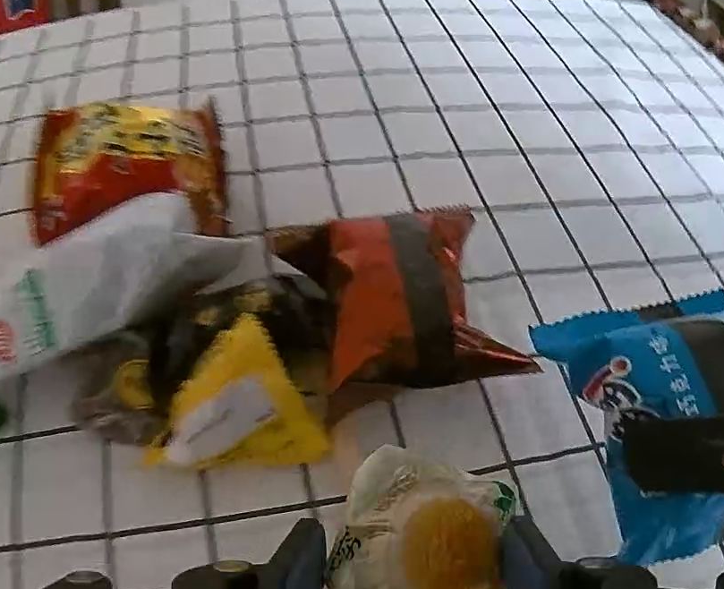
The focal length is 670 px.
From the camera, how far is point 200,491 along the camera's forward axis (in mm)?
233

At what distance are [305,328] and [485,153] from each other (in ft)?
0.614

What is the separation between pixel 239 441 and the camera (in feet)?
0.732

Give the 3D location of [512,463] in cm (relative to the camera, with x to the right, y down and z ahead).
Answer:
(5.7, 6.4, 24.7)

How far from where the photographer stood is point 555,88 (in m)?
0.433

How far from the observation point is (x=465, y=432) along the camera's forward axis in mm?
255

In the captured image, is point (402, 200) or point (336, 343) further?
point (402, 200)

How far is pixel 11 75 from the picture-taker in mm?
422

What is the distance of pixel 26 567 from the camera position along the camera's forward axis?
20.8 cm

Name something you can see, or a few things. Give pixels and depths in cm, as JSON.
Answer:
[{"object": "white tablecloth", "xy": [599, 154], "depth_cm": 38.6}]

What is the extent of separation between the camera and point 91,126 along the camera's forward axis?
0.281 metres

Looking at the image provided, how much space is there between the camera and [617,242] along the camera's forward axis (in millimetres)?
334

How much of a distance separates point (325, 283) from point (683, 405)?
5.48 inches

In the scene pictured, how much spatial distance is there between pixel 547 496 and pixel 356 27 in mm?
367

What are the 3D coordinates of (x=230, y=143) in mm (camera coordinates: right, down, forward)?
(-74, -86, 369)

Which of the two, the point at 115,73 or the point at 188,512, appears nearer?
the point at 188,512

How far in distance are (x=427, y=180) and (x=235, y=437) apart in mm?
188

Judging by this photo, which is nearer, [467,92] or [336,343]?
[336,343]
